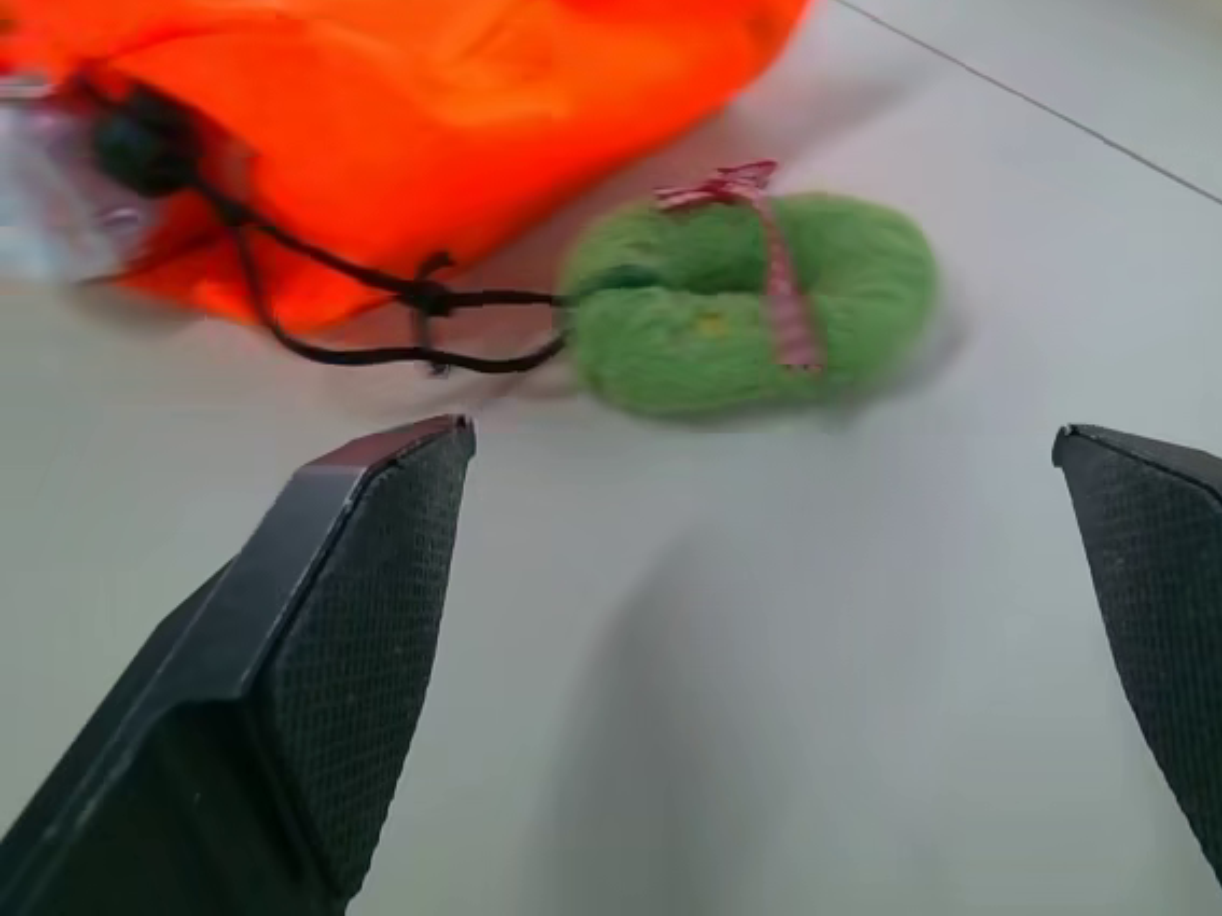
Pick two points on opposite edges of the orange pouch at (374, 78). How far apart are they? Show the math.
True span ≈ 14.5 cm
Opposite edges: (50, 78), (751, 78)
Span in the image = 751 - 50 = 701 px
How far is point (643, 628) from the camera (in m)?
0.130
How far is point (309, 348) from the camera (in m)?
0.159
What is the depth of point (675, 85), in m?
0.194
